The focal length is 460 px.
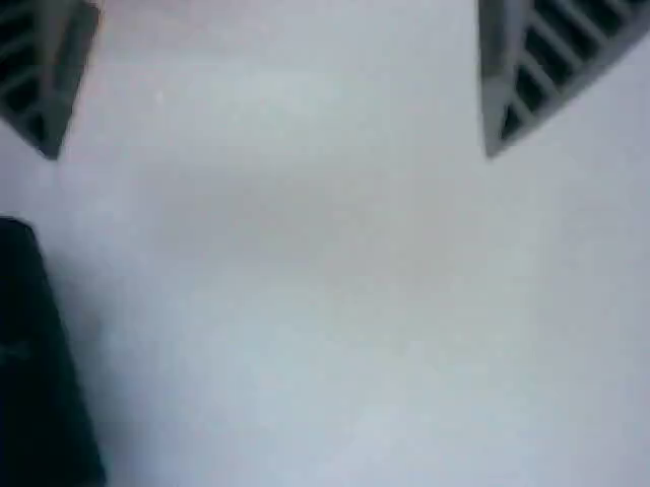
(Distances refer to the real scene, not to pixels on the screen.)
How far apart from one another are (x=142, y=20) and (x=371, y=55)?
60 mm

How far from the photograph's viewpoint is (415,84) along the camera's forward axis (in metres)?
0.125

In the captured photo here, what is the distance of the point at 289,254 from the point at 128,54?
0.225ft

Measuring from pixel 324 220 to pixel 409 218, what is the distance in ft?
0.081

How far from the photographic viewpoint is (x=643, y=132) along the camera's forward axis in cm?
13.0

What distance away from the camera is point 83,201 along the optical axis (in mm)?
130

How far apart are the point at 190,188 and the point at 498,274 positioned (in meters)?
0.093

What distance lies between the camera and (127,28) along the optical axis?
0.395 ft

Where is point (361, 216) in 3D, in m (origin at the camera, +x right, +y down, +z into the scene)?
(0.014, -0.006, 0.133)

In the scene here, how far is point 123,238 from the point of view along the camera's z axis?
132mm

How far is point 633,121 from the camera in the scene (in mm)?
129

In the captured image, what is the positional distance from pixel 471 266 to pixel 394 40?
67 mm

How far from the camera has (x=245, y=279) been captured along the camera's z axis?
13.6 centimetres

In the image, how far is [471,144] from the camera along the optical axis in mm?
129

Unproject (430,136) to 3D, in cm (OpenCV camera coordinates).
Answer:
(3.2, -2.8, 12.8)

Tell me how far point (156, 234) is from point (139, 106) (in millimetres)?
35

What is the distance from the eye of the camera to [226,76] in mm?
124

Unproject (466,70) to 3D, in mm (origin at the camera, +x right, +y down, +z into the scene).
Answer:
(41, -45, 125)
